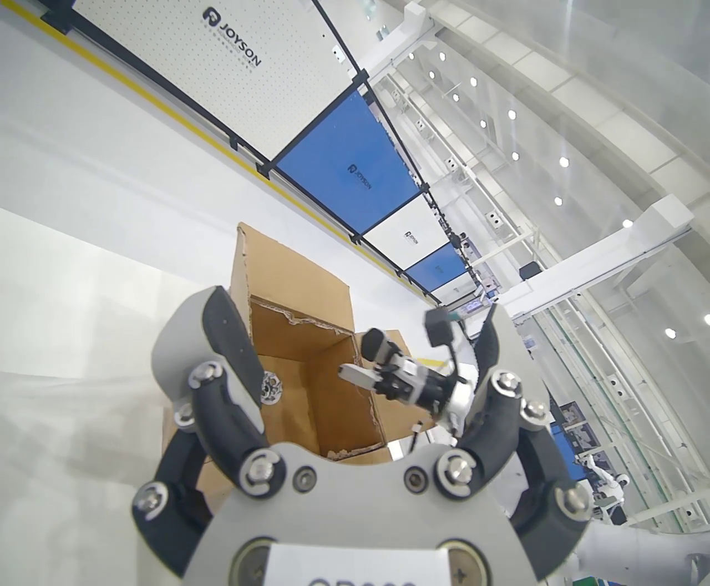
**Question:** Camera-to-spot at (108,143) range? Use m. Round it.
**Answer:** About 1.2 m.

**Question:** So how much further back is the spot at (628,307) than the spot at (622,252), then? Use m. Round it.
**Answer:** About 1.2 m.

**Question:** How far back from the lens is the spot at (343,240)? Use m. Round it.
**Answer:** About 3.0 m.

**Question:** distance camera the spot at (521,71)
Use m. Round it.
**Answer:** About 5.1 m.

**Question:** which one closer to camera, the spot at (542,320) or the spot at (77,443)?
**Answer:** The spot at (77,443).

